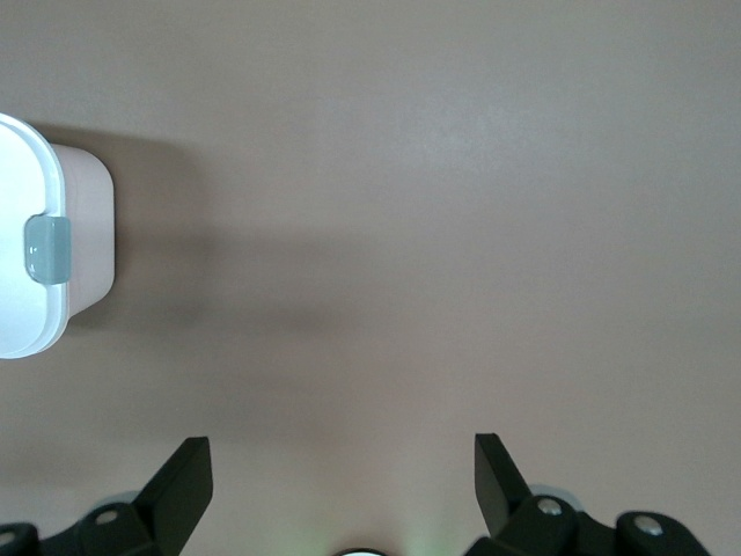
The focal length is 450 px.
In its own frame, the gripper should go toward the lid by 30.2cm left and 8.0cm up.
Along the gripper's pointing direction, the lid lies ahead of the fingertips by 26.4cm.
